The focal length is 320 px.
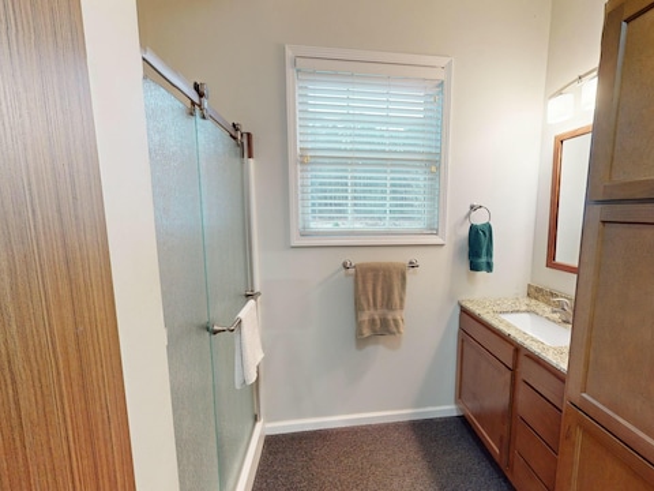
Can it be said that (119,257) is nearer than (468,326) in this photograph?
Yes

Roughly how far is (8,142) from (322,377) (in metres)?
2.06

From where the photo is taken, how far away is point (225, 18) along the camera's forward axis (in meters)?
1.82

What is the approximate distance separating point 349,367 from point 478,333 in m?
0.87

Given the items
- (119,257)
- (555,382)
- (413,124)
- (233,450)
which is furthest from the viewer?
(413,124)

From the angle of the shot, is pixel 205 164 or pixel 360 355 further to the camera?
pixel 360 355

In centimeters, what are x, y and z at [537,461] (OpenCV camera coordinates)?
(95, 97, 133)

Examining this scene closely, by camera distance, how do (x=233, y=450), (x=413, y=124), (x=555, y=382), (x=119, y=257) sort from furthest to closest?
(x=413, y=124), (x=233, y=450), (x=555, y=382), (x=119, y=257)

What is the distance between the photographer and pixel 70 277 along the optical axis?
0.44 meters

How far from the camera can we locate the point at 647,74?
0.73m

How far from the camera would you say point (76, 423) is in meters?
0.45

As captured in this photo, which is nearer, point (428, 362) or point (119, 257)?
point (119, 257)

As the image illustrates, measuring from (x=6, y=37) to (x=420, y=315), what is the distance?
2110mm

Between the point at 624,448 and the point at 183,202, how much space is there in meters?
1.50

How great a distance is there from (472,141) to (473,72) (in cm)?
41

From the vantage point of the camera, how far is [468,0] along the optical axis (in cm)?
183

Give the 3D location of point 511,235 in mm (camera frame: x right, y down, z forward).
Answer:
(1262, -69, 2040)

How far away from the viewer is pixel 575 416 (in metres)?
0.96

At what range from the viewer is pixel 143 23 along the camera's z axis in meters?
1.80

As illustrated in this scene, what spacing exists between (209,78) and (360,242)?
126cm

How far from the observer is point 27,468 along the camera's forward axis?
38cm

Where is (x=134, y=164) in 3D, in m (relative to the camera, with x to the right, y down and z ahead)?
(-0.33, -0.14, 0.60)

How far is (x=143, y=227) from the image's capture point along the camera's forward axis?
63 cm
